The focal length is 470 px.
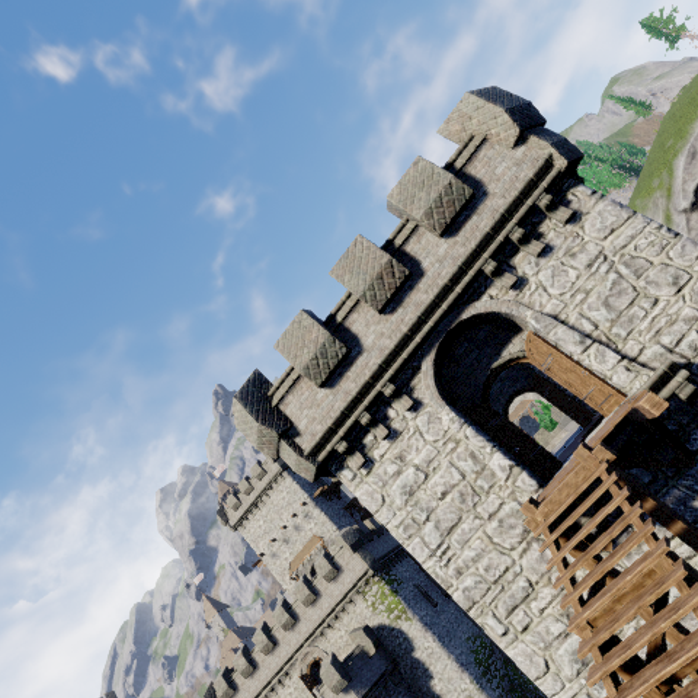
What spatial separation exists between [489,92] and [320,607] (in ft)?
129

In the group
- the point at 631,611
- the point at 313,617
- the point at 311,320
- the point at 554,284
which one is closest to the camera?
the point at 631,611

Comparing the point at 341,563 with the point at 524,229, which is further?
the point at 341,563

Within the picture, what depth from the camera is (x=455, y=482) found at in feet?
37.6

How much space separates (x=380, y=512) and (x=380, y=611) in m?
30.5

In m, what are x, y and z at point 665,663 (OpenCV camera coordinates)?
(3.44, 3.43, 5.04)

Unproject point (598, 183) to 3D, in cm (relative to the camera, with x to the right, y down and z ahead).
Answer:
(4129, -2724, 7974)

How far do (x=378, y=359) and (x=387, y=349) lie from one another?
1.16 feet

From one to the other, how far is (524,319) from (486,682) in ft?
115

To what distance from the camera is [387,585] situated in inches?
1478

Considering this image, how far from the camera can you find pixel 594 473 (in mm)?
7689

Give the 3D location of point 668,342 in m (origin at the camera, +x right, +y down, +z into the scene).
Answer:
(6.95, -0.13, 10.39)

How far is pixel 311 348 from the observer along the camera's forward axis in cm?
1256

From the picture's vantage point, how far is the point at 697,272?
10.4 m

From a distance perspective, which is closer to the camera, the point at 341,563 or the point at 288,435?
the point at 288,435

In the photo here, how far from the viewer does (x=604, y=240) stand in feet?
37.0

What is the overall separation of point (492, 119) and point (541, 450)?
27.5 feet

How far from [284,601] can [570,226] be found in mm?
39912

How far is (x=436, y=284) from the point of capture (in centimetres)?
1213

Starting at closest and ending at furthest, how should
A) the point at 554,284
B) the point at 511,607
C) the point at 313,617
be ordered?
the point at 511,607, the point at 554,284, the point at 313,617

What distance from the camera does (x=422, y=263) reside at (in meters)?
12.4

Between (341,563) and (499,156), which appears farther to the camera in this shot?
(341,563)

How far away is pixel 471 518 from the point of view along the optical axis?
11.2 m
